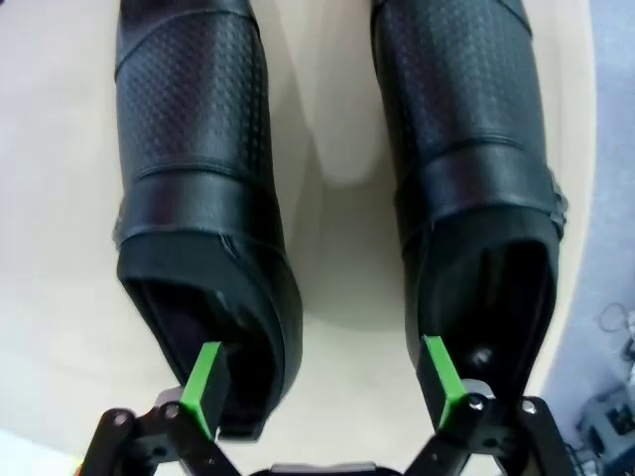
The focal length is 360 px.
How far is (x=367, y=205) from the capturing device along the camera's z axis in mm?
210

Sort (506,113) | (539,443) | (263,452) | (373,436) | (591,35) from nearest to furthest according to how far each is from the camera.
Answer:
(539,443), (506,113), (591,35), (373,436), (263,452)

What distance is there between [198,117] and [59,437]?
0.577 meters

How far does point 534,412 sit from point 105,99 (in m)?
0.265

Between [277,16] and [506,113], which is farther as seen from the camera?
[277,16]

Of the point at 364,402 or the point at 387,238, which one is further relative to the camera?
the point at 364,402

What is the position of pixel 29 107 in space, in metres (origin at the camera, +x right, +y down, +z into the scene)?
(-0.211, -0.101, 0.189)

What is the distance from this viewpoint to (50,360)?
0.310 metres

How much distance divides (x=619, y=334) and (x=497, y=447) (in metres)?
1.969

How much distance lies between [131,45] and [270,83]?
7.8 centimetres

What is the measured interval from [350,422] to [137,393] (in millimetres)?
212

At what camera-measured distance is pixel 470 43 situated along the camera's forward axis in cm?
12.2

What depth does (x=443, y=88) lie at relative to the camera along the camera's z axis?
12.3 centimetres

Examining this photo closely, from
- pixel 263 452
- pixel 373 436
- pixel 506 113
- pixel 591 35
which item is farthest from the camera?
pixel 263 452

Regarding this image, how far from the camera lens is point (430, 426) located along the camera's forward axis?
30.2cm

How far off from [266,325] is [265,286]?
16 millimetres

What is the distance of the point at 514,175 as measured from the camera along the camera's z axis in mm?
111

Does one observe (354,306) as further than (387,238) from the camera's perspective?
Yes

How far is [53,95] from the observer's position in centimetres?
18.6

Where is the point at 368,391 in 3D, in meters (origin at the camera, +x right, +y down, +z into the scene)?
(0.043, 0.121, 0.281)

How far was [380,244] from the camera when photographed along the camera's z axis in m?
0.221

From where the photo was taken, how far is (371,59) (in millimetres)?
173

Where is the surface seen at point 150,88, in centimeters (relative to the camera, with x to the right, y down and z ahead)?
(-7.3, -6.9, 13.7)
